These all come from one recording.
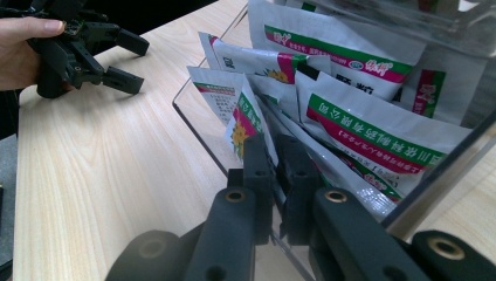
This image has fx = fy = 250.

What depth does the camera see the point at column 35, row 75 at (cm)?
31.8 cm
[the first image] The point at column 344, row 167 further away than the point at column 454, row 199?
no
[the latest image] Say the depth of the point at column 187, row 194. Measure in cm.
20.4 cm
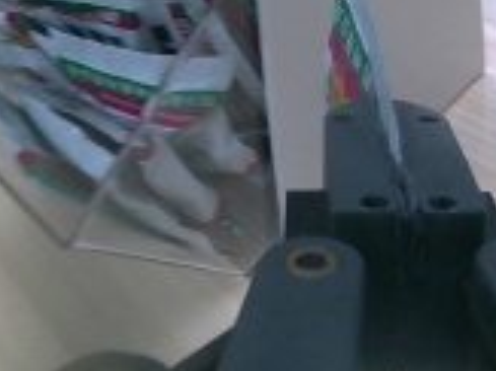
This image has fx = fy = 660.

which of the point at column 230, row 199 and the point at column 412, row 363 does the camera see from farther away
the point at column 230, row 199
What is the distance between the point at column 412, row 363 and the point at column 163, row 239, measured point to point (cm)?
15.0 cm
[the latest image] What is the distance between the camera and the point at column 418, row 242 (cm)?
8.0 cm
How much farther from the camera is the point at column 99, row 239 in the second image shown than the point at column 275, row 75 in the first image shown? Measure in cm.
8.7 cm
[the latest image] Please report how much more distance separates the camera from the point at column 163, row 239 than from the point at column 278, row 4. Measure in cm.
3.4 cm
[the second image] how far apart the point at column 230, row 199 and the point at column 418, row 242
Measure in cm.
15.6 cm
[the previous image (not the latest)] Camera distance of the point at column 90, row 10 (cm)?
33.4 cm
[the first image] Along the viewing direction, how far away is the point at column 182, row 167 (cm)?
22.2 cm
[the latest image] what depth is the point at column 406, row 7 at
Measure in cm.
23.0 cm
